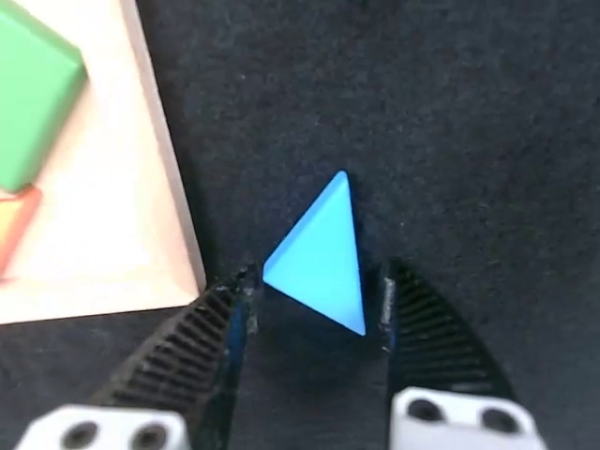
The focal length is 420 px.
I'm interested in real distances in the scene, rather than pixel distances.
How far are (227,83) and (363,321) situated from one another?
0.071 m

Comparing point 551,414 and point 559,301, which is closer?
point 559,301

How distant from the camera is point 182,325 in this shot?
10.0cm

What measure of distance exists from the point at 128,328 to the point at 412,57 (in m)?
0.106

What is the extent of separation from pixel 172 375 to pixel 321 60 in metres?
0.074

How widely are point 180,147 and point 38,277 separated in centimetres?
5.4

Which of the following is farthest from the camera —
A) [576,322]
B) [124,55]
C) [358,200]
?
[576,322]

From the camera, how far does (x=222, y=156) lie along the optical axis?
102mm

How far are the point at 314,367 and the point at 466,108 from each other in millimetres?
88

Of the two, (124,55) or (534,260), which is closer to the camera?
(124,55)

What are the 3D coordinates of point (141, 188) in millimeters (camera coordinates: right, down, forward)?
(-36, -7, 101)

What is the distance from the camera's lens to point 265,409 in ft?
0.471

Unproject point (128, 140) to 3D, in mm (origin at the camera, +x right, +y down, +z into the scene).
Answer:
(-37, -18, 96)

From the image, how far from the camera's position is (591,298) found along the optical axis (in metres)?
0.125

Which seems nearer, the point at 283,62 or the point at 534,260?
the point at 283,62

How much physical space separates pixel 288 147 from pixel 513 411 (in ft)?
0.230

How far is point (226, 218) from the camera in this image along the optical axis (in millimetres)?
110

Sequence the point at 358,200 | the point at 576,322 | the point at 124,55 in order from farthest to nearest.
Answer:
the point at 576,322, the point at 358,200, the point at 124,55

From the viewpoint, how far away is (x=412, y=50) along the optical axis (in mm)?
92

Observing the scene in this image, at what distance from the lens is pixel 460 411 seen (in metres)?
0.076

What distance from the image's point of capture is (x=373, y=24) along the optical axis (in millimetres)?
90

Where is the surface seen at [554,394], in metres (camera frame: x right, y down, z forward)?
(0.088, 0.060, 0.144)

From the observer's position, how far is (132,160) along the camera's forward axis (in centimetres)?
9.8
